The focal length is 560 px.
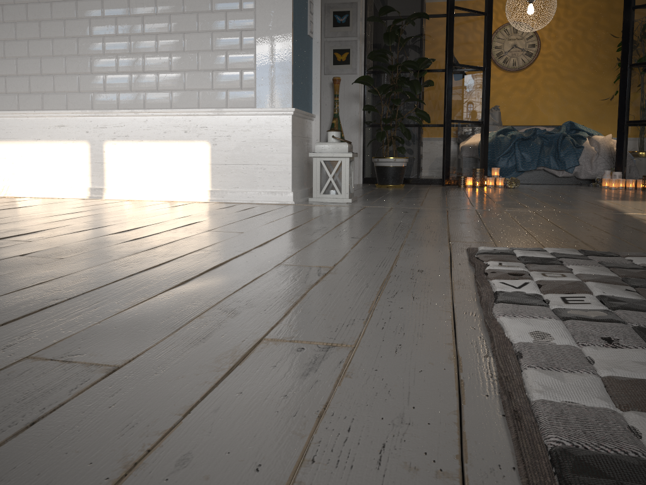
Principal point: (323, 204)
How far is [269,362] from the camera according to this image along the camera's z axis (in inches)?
32.6

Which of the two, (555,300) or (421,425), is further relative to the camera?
(555,300)

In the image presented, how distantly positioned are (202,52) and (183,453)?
326 centimetres

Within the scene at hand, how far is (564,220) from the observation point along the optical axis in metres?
2.72

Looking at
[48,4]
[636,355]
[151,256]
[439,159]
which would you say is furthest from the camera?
[439,159]

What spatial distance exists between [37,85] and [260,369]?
368 centimetres

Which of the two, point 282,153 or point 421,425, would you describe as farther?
point 282,153

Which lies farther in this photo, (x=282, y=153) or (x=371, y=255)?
(x=282, y=153)

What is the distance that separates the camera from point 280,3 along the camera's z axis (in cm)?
340

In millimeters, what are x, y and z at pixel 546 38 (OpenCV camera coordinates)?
(3258, -2424, 8154)

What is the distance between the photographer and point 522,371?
2.50 feet

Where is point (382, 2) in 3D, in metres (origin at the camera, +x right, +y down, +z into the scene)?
(0.64, -2.17, 6.01)

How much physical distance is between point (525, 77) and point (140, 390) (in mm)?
8462

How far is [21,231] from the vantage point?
2.18 metres

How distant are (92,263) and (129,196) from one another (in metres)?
2.28

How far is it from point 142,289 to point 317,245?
0.75m

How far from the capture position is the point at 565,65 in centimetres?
813

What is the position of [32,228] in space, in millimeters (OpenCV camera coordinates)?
(-1185, 98, 2276)

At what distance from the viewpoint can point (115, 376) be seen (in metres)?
0.77

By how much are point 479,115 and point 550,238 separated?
154 inches

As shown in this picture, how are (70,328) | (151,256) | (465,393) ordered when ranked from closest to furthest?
(465,393), (70,328), (151,256)

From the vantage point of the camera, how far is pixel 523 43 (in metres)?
8.19

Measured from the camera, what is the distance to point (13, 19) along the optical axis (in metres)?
3.80
